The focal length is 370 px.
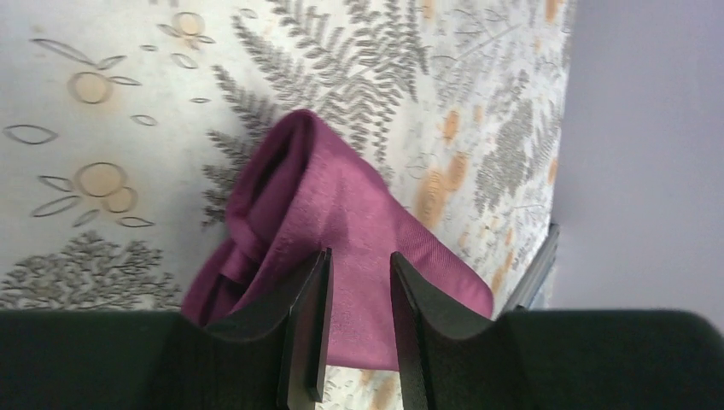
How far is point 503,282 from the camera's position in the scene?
1.469ft

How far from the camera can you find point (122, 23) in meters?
0.096

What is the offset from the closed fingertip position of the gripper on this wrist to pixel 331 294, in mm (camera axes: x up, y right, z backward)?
(-16, -11, -3)

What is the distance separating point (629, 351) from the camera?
3.2 cm

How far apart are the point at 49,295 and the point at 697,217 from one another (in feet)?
2.358

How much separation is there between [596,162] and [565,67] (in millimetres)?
191

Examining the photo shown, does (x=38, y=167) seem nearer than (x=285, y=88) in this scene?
Yes

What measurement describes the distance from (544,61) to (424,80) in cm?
25.1

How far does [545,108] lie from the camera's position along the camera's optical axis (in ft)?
1.428

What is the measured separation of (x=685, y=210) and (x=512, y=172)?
0.356 m

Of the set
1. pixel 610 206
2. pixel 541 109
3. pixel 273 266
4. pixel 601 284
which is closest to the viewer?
pixel 273 266

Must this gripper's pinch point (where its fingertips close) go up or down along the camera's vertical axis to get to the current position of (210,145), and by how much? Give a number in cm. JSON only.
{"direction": "up", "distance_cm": 4.0}

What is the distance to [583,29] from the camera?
0.505 m

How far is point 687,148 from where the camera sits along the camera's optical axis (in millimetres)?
502

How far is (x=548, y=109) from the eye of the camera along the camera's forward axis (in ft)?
1.462

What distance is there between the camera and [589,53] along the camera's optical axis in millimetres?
516

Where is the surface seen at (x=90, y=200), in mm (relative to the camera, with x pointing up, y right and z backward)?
(2, -75, -99)

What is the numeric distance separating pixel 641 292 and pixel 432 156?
61.0cm

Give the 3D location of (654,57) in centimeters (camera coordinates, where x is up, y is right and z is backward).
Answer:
(19.9, 38.2, -47.8)

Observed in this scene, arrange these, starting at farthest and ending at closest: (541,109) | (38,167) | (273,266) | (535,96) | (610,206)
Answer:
(610,206) > (541,109) > (535,96) > (273,266) > (38,167)

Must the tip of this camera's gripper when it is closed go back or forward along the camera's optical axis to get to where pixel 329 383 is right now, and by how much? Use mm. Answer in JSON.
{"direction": "forward", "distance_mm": 57}

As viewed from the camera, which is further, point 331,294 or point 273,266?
point 331,294

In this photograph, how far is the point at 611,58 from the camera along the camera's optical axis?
504 mm

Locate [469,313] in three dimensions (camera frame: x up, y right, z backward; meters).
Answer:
(-0.024, 0.024, -0.083)

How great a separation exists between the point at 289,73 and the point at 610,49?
1.778 ft

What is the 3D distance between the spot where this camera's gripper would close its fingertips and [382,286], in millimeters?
34
